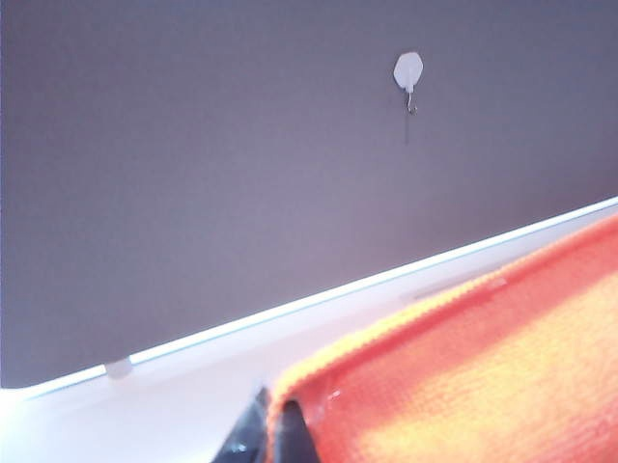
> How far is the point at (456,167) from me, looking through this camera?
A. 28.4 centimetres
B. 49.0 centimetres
B. 49.0 centimetres
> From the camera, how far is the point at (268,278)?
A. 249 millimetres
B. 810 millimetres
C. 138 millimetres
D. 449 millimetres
D. 449 millimetres
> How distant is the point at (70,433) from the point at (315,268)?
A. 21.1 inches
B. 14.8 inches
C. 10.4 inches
C. 10.4 inches
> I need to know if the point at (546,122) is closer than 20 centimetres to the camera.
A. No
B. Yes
A. No
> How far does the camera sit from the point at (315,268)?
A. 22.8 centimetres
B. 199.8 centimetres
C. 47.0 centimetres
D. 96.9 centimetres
C. 47.0 centimetres
